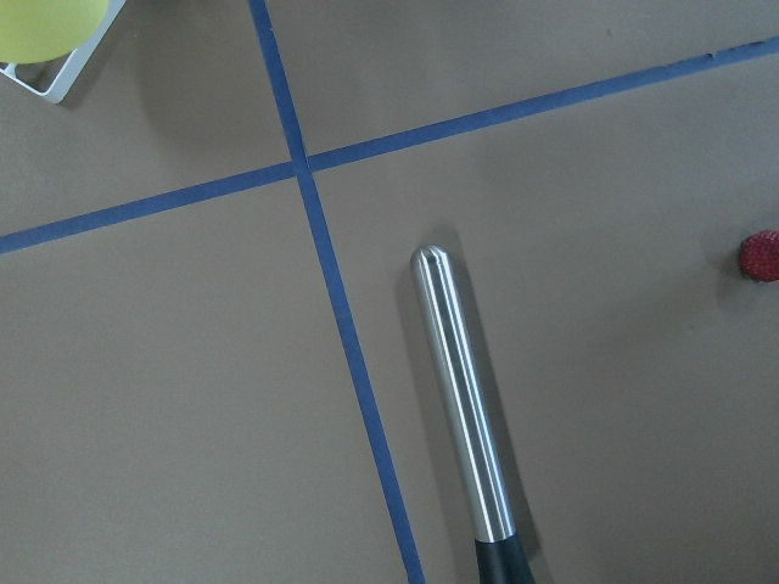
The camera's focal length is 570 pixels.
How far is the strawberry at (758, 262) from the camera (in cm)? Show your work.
Real size ≈ 2.9 cm
Edge pixels: (758, 232), (758, 280)
Apparent size = 280 − 232 = 48 px
Depth = focal length × real size / apparent size = 570 × 2.9 / 48 = 34.4 cm
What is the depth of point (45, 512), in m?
0.330
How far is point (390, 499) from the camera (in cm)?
34.1
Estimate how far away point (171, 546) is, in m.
0.334
